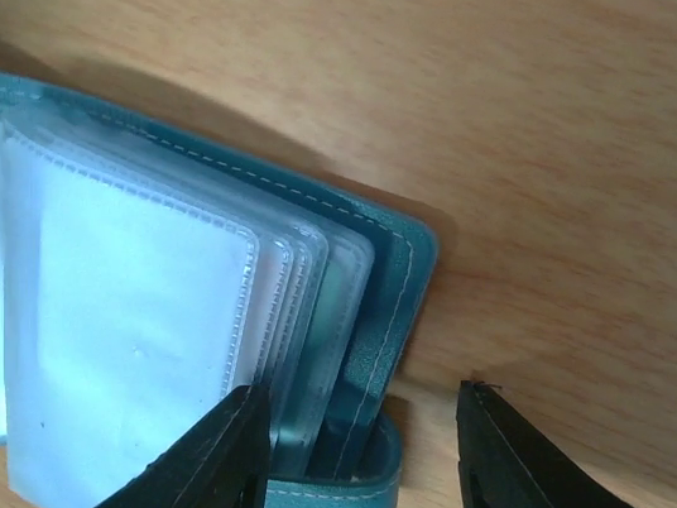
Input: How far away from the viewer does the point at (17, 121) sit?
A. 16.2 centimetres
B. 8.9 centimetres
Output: B. 8.9 centimetres
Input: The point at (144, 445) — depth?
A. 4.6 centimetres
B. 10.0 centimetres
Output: B. 10.0 centimetres
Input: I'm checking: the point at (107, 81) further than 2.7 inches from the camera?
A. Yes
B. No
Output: A. Yes
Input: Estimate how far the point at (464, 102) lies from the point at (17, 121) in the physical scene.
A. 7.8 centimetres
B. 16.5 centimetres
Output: A. 7.8 centimetres
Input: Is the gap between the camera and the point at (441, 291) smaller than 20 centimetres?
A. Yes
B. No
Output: A. Yes
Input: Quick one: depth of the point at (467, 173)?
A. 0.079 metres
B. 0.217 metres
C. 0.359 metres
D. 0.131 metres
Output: A. 0.079 metres
